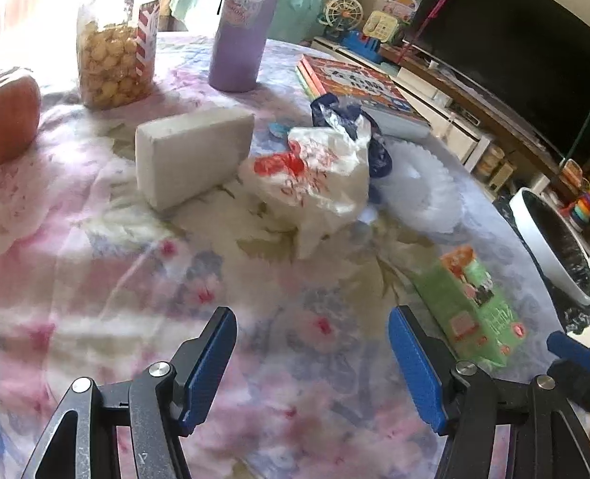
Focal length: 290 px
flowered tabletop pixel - column 72, row 244
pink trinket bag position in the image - not in frame
